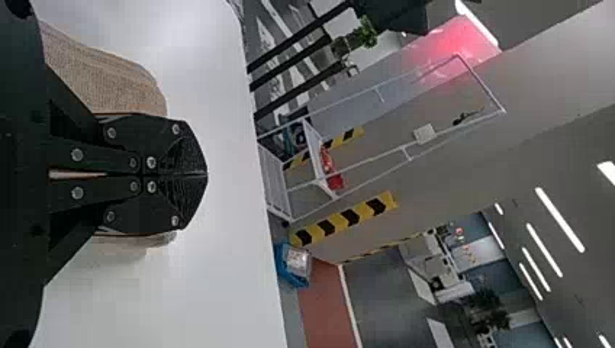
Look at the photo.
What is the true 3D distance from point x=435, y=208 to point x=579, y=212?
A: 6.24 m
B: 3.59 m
B
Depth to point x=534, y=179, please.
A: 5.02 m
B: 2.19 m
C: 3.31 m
B
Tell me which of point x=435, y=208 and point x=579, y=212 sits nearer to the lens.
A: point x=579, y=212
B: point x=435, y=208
B
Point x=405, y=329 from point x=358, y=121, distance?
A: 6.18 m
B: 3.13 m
B
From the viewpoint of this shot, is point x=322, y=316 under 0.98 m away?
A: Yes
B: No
B
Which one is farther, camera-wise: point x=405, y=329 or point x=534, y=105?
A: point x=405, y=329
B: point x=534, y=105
A
